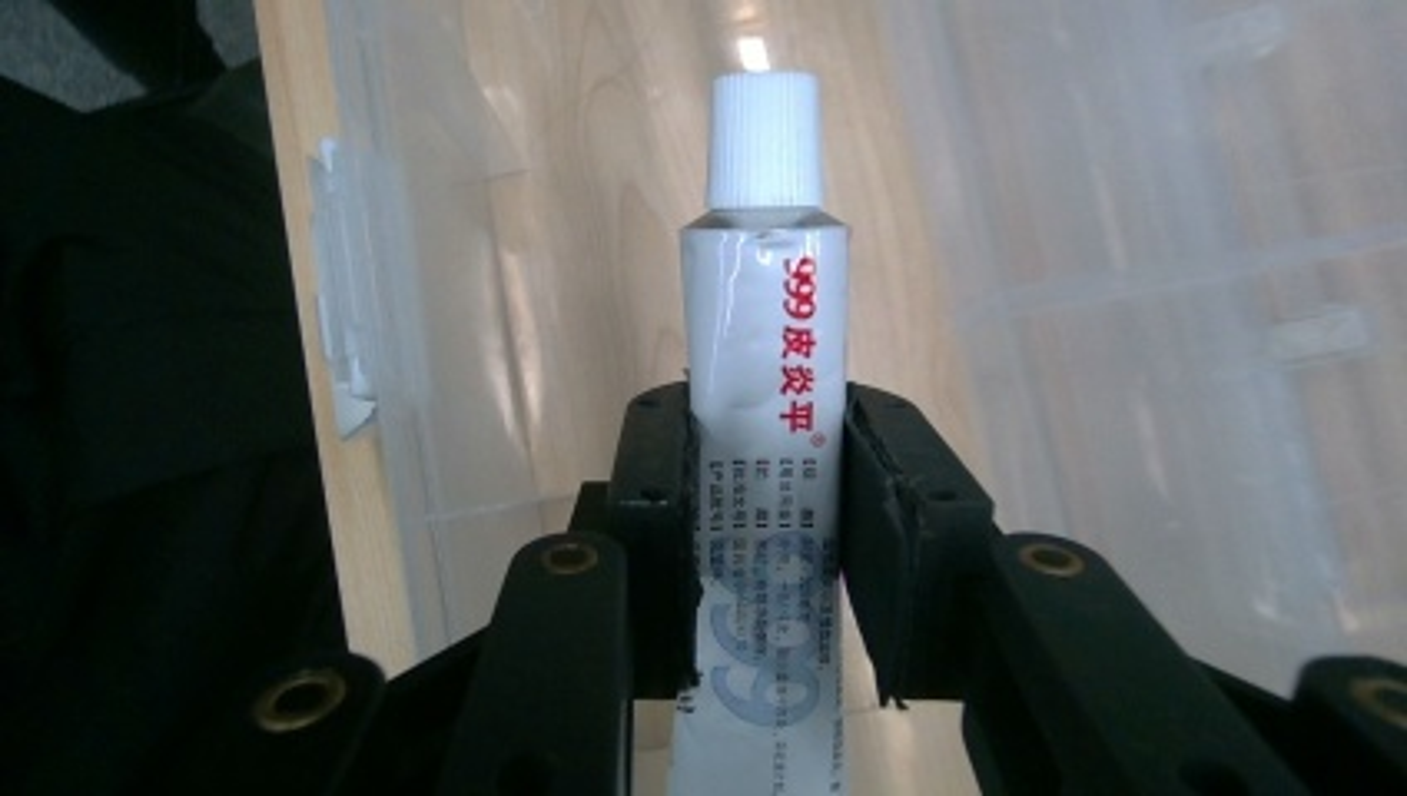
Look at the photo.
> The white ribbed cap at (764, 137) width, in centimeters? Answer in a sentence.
The white ribbed cap at (764, 137) measures 1.4 centimeters across.
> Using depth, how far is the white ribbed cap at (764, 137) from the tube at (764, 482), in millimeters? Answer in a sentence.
A straight line from the white ribbed cap at (764, 137) to the tube at (764, 482) would be 44 millimeters long.
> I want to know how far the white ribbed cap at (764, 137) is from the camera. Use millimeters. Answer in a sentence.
The white ribbed cap at (764, 137) is at a depth of 92 millimeters.
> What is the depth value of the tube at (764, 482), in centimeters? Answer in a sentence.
Seen from the camera, the tube at (764, 482) lies at a depth of 9.3 centimeters.
